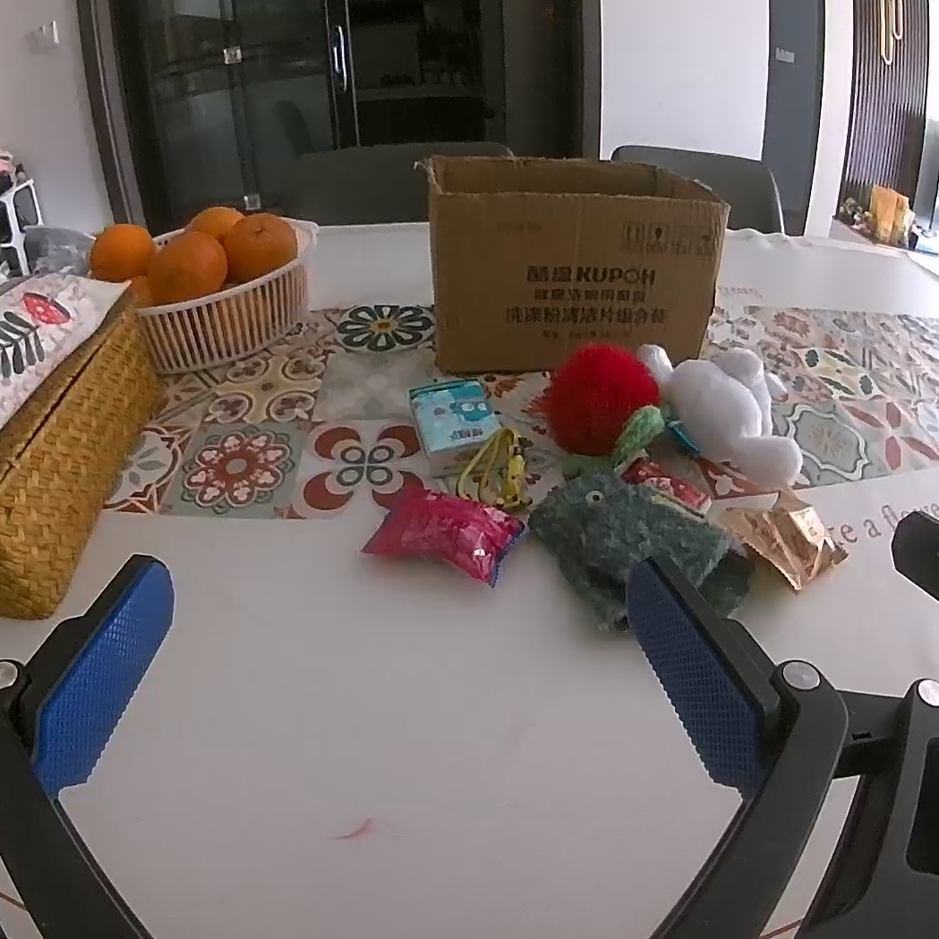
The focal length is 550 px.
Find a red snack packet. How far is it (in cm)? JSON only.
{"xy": [428, 524], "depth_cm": 29.1}
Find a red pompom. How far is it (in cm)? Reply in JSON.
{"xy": [601, 382], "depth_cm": 32.4}
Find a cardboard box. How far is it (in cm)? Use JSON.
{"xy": [551, 257], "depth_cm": 38.2}
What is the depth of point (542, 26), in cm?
141.5
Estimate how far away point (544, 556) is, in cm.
29.7
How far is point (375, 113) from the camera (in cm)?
165.1
